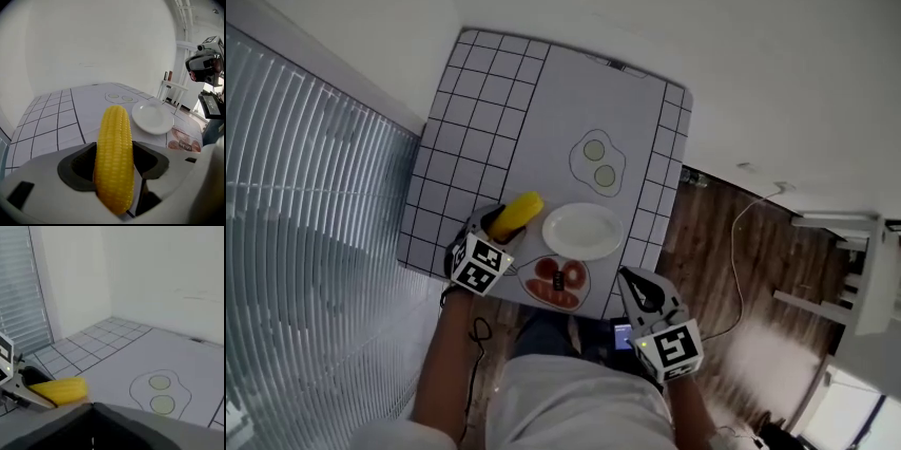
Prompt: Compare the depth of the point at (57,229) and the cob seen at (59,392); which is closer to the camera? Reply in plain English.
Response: The cob seen at (59,392), I think.

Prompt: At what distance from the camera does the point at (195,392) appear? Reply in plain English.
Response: I'd estimate 12.2 in.

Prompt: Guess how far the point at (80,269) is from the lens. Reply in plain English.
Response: About 22.7 in.

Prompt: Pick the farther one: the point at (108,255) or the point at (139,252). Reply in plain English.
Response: The point at (108,255) is farther.

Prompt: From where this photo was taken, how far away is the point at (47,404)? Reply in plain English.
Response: Roughly 11.2 in.

